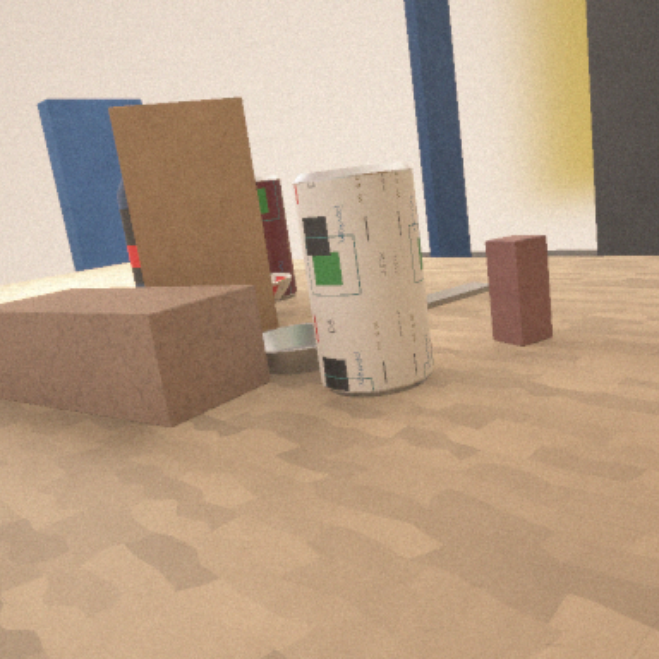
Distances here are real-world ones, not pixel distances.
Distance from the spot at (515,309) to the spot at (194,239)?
235 mm
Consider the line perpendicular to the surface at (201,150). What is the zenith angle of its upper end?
90 degrees
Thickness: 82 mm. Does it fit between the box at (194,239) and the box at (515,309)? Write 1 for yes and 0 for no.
1
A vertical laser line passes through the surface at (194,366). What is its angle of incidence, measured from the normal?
90 degrees
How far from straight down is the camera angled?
78 degrees
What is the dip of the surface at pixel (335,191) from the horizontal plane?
90 degrees
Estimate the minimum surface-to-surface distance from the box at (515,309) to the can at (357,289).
64 mm
